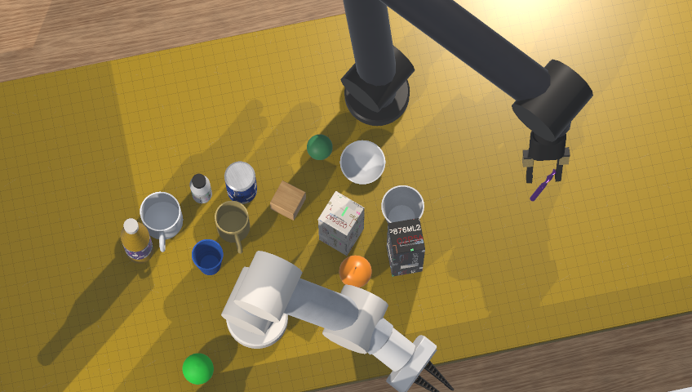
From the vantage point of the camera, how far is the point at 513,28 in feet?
17.887

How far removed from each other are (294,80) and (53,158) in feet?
1.829

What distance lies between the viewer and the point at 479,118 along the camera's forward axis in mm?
5401

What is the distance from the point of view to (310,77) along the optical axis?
17.799 ft

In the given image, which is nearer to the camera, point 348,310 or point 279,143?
point 348,310

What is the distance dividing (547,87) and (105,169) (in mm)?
1122

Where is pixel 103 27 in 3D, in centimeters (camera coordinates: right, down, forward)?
(-61.7, -42.9, 624.3)

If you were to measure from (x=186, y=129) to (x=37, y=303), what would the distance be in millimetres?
502

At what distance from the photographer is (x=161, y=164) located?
211.70 inches

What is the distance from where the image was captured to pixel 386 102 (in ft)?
17.218

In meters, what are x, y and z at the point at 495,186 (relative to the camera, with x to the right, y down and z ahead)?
(0.327, -0.021, 5.364)

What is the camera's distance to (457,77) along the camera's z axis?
213.56 inches

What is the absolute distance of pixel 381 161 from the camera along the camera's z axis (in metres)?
5.361

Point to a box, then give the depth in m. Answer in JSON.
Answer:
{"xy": [405, 247], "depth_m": 5.106}

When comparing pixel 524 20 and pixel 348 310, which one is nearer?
pixel 348 310

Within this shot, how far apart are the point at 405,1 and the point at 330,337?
0.795m

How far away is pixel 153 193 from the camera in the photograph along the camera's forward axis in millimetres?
5277

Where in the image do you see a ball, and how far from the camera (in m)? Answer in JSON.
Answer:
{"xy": [197, 368], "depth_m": 5.199}
